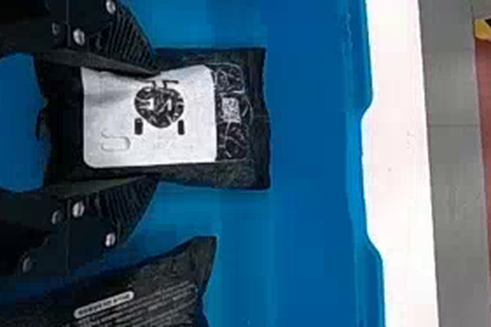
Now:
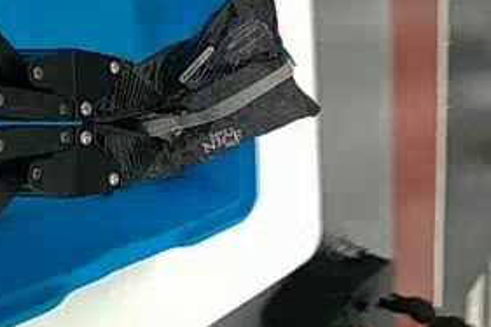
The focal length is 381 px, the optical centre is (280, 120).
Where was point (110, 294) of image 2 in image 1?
out of view
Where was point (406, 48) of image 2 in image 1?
out of view
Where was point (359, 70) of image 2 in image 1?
[446, 152]
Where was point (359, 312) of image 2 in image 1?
out of view
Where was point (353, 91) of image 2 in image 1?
[441, 176]
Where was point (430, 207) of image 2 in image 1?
out of view
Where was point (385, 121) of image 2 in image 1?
[479, 209]
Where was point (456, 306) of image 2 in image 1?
out of view
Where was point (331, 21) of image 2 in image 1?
hidden
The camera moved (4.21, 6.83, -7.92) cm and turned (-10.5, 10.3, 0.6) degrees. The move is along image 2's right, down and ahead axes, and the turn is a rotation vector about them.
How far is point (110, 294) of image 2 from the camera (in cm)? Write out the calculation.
Match in image 1: out of view, so can't triangulate
Depth ≈ 31.9 cm
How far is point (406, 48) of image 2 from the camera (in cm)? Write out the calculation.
Match in image 1: out of view, so can't triangulate
Depth ≈ 251.1 cm
